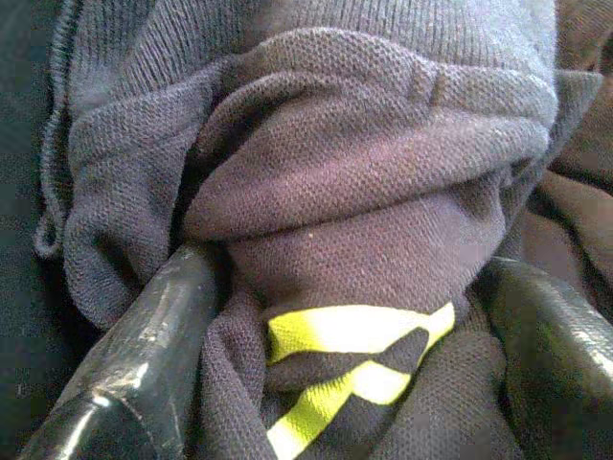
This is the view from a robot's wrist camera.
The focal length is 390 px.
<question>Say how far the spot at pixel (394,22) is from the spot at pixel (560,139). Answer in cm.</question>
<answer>5 centimetres.</answer>
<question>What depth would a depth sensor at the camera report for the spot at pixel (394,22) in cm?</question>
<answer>7 centimetres.</answer>
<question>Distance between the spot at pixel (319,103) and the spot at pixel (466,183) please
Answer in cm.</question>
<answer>3 centimetres.</answer>
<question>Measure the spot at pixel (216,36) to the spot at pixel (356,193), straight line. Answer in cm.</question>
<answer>5 centimetres.</answer>
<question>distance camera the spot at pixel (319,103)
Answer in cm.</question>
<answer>7 centimetres.</answer>
